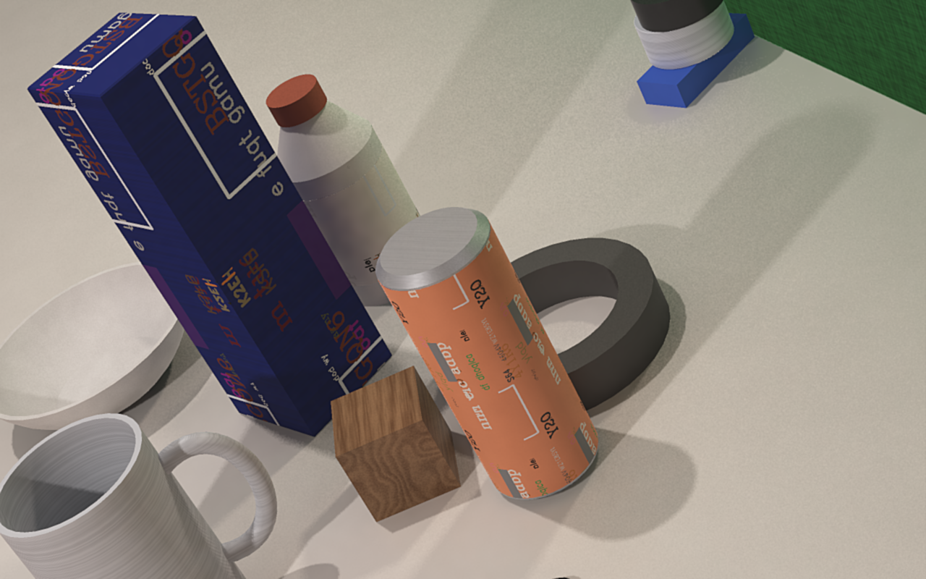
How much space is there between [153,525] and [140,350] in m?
0.293

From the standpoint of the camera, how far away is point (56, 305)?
1.068 m

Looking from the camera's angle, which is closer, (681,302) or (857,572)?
(857,572)

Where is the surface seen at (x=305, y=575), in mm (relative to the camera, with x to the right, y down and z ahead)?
(-73, 133, 821)

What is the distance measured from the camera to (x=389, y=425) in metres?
0.808

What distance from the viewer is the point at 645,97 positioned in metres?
1.026

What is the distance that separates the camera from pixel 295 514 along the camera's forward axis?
86.1 centimetres

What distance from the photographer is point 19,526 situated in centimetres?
79.0

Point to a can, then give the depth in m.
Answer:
(487,352), 0.742 m

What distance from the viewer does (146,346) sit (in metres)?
1.044

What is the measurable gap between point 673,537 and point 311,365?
0.780 ft

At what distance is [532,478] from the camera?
781 millimetres

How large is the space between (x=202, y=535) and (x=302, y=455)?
112 millimetres

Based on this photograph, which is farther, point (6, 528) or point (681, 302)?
point (681, 302)

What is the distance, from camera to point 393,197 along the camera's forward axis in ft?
3.138

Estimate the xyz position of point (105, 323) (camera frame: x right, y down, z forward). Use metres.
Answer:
(-0.217, 0.020, 1.068)

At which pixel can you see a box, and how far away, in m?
(213,216), 0.842 m

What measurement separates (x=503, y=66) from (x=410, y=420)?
0.400m

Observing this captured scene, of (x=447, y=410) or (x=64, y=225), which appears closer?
(x=447, y=410)
